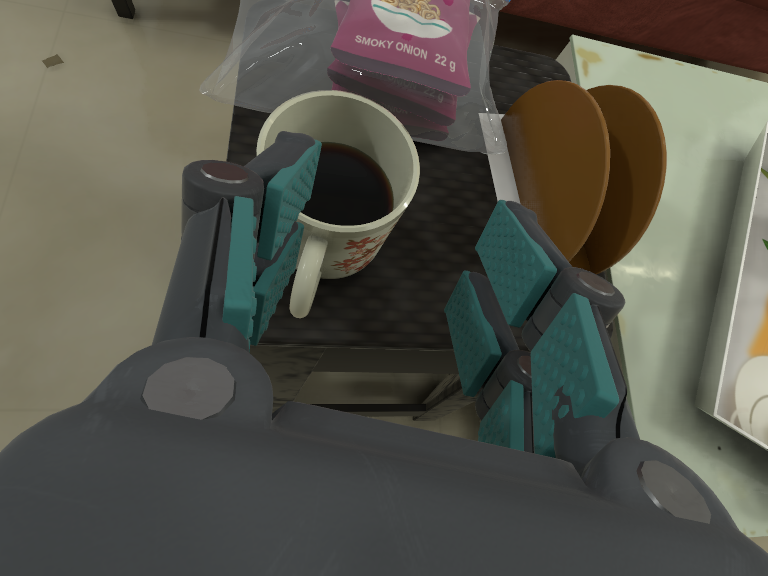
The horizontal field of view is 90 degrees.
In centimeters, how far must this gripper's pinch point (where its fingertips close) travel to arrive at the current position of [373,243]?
10.1

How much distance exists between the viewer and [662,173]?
0.266m

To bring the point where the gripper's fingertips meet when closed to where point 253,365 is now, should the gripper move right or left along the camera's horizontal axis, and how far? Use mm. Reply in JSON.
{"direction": "left", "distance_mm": 17}

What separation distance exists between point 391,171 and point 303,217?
8.4cm

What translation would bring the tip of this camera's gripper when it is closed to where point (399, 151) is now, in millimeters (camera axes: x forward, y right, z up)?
(103, 7, 72)

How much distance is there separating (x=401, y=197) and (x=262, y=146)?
3.27 inches

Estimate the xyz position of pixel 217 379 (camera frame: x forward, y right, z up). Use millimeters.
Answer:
(39, -17, -9)

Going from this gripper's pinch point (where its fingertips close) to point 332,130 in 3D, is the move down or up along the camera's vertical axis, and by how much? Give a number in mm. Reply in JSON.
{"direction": "up", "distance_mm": 90}

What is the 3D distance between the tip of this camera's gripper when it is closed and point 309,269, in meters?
0.079

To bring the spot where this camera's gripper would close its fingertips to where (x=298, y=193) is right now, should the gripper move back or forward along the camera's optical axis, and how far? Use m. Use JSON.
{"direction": "back", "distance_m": 0.023}

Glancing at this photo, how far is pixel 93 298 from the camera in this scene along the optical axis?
2.202 feet

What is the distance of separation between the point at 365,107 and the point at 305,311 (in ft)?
0.405

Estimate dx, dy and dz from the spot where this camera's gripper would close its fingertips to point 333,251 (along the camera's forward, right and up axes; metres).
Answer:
(0.094, -0.031, 0.011)

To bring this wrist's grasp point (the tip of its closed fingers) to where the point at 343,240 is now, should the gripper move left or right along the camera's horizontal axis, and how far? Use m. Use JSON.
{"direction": "left", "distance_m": 0.024}

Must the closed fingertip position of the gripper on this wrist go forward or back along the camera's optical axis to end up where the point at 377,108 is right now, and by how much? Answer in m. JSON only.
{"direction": "forward", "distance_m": 0.094}

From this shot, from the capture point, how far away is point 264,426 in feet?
0.122

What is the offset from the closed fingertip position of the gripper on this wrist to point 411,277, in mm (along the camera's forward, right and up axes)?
(172, 19, -2)

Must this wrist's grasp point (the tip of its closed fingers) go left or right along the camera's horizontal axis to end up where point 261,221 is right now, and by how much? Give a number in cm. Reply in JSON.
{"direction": "left", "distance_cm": 3.3}

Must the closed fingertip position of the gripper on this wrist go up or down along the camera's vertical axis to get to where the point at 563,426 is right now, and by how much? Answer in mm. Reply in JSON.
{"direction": "down", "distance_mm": 34}

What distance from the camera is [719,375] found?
365 mm
